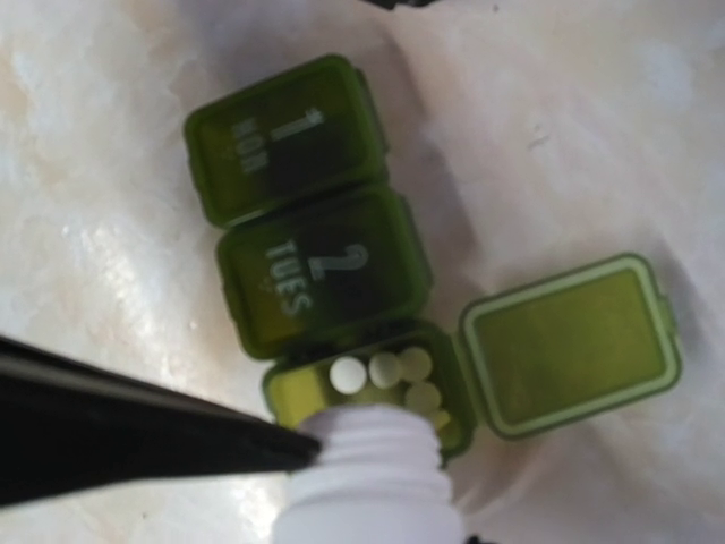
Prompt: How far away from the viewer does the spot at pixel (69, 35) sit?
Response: 16.0cm

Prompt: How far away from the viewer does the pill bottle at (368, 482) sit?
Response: 8.5cm

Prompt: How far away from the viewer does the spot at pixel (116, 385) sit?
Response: 7.2cm

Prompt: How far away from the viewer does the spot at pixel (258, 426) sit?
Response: 8.2cm

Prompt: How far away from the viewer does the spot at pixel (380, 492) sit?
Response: 8.3cm

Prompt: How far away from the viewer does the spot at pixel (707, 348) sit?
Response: 12.1cm

